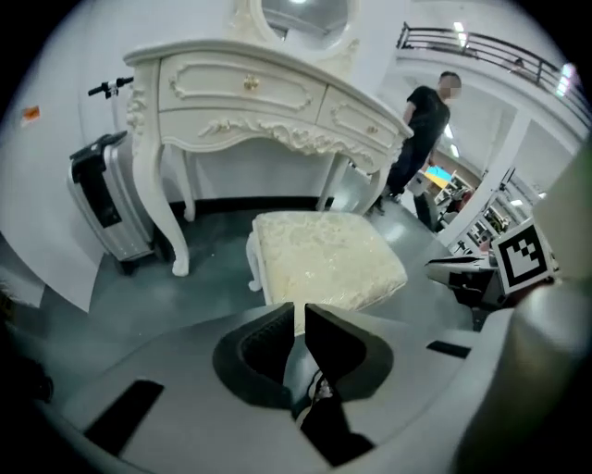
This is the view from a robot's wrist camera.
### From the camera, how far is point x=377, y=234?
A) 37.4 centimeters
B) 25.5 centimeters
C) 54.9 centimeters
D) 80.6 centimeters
A

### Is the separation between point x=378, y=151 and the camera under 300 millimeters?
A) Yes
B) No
B

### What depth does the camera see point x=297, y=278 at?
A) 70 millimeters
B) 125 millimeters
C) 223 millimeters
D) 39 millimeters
C

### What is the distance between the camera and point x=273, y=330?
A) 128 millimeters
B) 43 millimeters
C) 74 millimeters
C

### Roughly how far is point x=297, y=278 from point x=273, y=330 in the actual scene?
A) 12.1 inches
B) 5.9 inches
B

